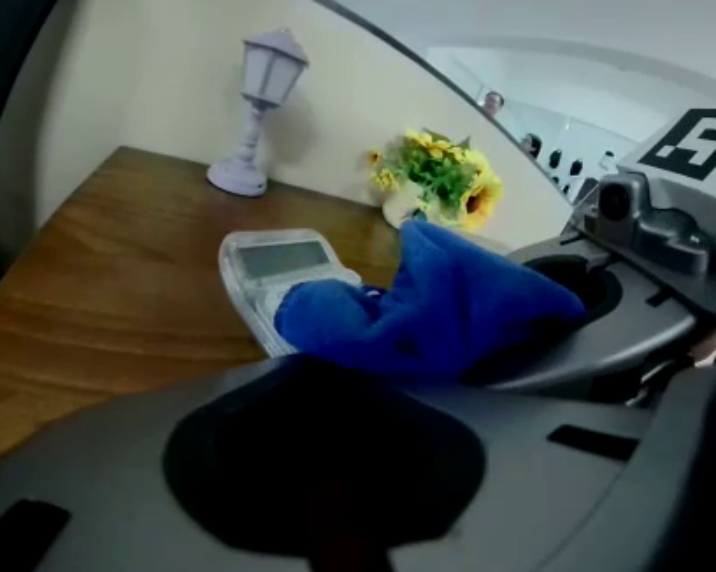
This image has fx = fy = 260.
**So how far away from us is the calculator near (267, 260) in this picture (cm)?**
16.7

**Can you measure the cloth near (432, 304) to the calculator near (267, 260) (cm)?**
11.9

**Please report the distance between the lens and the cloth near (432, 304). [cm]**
8.4

